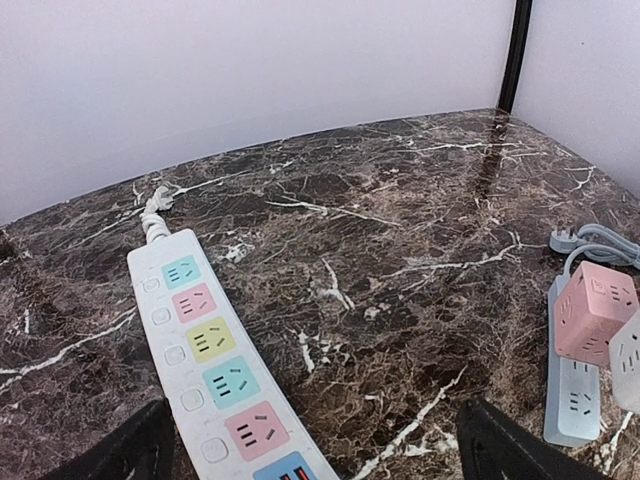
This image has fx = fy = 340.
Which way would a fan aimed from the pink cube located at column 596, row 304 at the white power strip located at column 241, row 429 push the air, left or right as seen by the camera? left
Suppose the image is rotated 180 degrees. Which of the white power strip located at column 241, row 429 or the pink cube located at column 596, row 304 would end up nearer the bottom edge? the pink cube
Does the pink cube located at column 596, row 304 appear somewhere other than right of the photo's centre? no
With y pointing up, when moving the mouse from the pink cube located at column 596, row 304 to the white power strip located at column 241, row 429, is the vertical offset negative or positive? negative
